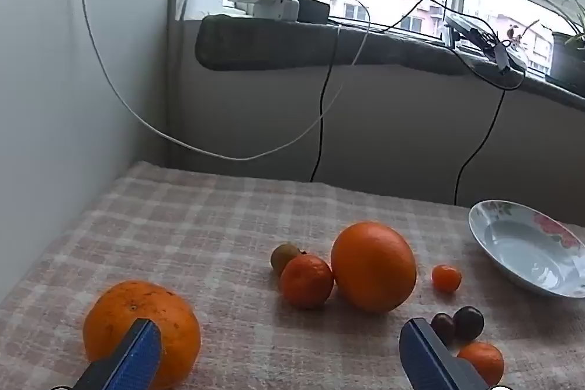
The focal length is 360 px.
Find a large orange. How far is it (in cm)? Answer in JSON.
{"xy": [373, 263], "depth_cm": 24.9}
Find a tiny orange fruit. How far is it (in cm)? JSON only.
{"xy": [445, 276], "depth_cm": 29.6}
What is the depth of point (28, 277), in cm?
26.2
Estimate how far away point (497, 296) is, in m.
0.30
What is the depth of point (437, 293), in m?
0.30
